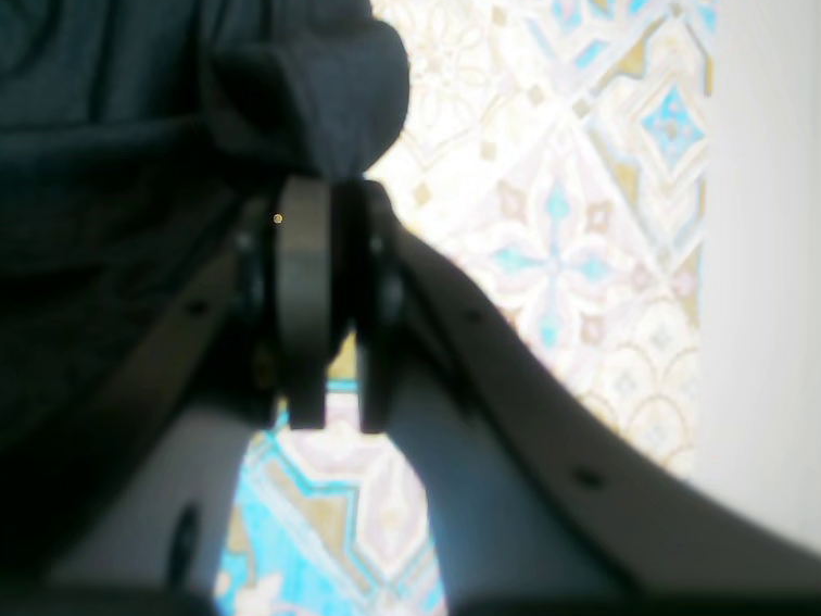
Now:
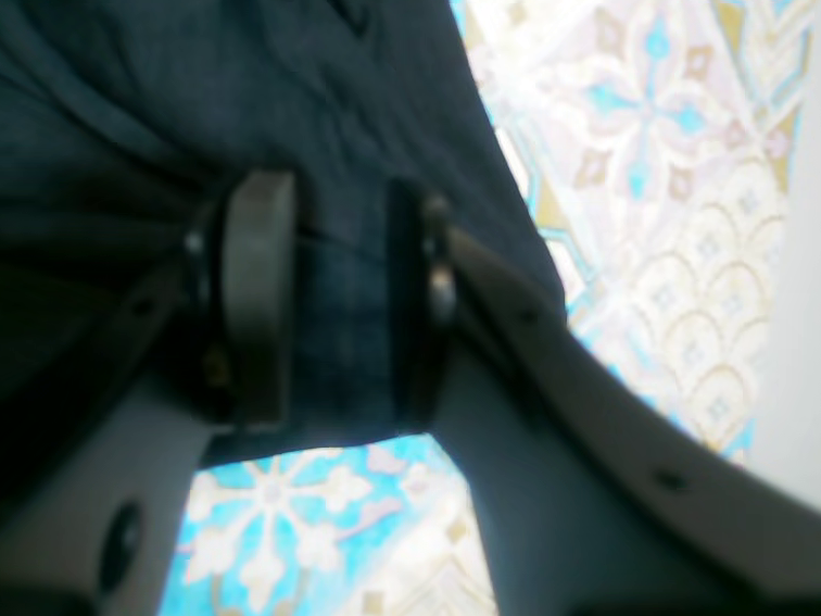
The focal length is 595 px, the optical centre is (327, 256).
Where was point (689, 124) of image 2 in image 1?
[595, 273]
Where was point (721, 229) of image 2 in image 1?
[637, 367]
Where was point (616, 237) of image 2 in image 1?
hidden
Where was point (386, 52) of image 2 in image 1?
hidden
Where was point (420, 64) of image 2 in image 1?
hidden
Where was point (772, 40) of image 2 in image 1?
[668, 190]
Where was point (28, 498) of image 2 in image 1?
on the gripper
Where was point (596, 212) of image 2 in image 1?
hidden
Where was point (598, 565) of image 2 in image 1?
on the gripper
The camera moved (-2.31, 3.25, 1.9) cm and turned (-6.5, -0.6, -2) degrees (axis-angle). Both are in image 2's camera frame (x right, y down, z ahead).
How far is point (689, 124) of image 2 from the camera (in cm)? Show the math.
In image 1: (595, 273)
Lens distortion: small
Without the rotation = (595, 273) rotated by (6.5, 0.6, 2) degrees = (604, 215)
Parallax in y = 215 - 124 = 91 px
Pixels from centre = 215 - 256 = -41 px
Depth = (focal length * move down - pixels from centre * move ahead) / parallax = (595 * 3.25 - (-41) * 1.9) / 91 = (1933.75 - (-77.9)) / 91 = 2011.65 / 91 = 22.1 cm
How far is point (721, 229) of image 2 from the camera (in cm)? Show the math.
In image 1: (637, 367)
Lens distortion: small
Without the rotation = (637, 367) rotated by (6.5, 0.6, 2) degrees = (637, 309)
Parallax in x = 637 - 721 = -84 px
Pixels from centre = 637 - 327 = 310 px
Depth = (focal length * move right - pixels from centre * move ahead) / parallax = (595 * (-2.31) - 310 * 1.9) / (-84) = (-1374.45 - 589) / (-84) = -1963.45 / (-84) = 23.4 cm
